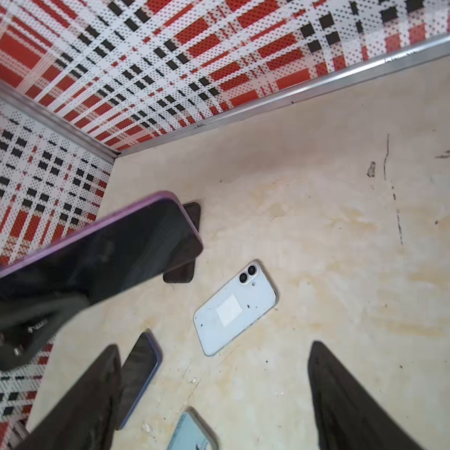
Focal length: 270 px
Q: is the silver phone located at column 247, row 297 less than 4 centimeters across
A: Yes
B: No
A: B
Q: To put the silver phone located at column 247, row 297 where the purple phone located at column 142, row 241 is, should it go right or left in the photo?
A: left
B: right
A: A
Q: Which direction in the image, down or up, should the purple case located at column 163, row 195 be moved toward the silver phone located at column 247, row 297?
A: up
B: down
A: B
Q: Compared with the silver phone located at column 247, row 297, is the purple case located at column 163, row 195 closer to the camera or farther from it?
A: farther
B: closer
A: B
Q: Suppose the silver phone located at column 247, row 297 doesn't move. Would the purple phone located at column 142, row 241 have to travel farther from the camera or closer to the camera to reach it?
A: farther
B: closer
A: A
